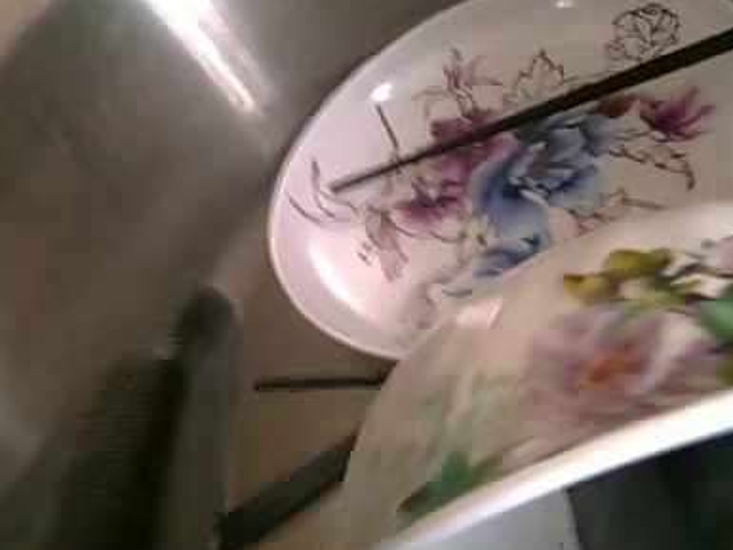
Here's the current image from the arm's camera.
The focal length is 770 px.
Find the distance between the spot at pixel (488, 136) and the camera.
Answer: Roughly 29.8 cm
what depth is the spot at pixel (328, 284) at
Answer: Roughly 28.8 cm
Quick check: how far is the spot at pixel (591, 139) from the spot at pixel (488, 136)?
Answer: Roughly 3.9 cm
Find out if the spot at pixel (703, 471) is farther than 4 cm from the camera
(Y/N)
Answer: Y
How big is the depth gap between the spot at pixel (336, 50) and the spot at pixel (27, 269)?
Answer: Roughly 5.9 cm
Give me the range from the camera to the spot at pixel (473, 61).
Answer: Roughly 31.6 cm
